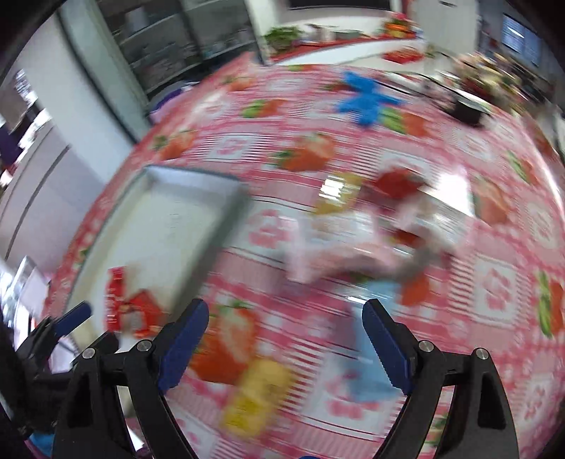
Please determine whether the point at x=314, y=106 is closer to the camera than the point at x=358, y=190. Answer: no
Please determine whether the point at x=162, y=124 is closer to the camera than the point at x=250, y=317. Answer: no
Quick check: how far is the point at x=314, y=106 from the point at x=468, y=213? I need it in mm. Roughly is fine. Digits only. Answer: 292
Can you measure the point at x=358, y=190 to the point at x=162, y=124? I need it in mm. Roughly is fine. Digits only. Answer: 358
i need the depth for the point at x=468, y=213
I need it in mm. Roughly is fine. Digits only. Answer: 180
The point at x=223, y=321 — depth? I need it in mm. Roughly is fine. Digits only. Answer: 184
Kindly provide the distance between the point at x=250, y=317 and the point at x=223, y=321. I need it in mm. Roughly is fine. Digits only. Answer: 27
